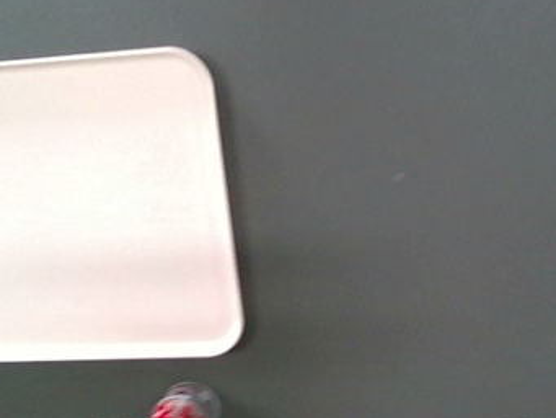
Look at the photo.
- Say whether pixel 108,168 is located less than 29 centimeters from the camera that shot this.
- No.
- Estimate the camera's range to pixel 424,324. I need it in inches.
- 21.1 inches.
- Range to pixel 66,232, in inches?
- 22.7 inches.
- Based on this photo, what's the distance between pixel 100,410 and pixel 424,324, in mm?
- 317 millimeters.
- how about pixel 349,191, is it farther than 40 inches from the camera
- No.
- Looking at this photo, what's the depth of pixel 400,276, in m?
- 0.531 meters.
